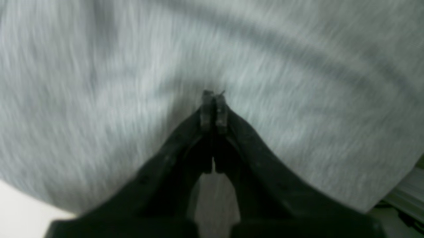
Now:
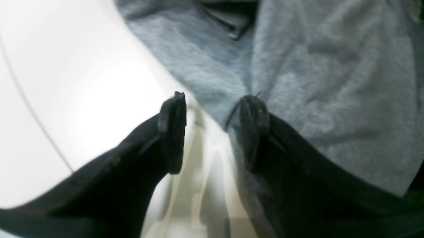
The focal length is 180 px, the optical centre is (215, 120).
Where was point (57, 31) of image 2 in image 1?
out of view
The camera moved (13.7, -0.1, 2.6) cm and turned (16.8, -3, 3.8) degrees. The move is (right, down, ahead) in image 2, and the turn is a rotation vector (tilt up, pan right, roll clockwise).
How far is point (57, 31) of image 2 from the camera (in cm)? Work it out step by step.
In image 1: out of view, so can't triangulate
Depth ≈ 13.7 cm
